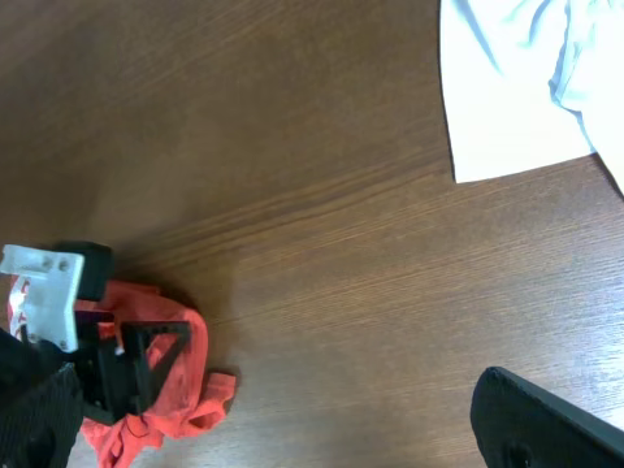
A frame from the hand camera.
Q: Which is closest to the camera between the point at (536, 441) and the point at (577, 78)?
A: The nearer one is the point at (536, 441).
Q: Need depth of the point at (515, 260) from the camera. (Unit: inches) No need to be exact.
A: Roughly 14 in from the viewpoint.
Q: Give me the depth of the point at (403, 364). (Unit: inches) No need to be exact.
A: Around 15 in.
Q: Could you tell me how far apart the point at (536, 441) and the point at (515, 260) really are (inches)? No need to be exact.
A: Just about 12 in.
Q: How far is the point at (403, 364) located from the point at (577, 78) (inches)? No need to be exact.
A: Around 10 in.
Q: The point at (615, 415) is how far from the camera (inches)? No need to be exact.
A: I'd say 14 in.
